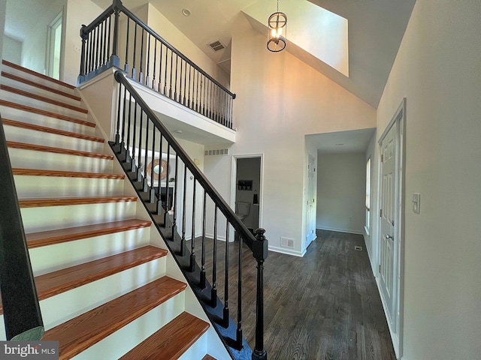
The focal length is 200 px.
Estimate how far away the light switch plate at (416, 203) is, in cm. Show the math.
Opposite edges: (416, 193), (415, 213)
True size ≈ 13.0 cm
Apparent size = √((416 - 415)² + (213 - 193)²) = 20 px
Depth = focal length · true size / apparent size = 200 · 13.0 / 20 = 130.0 cm
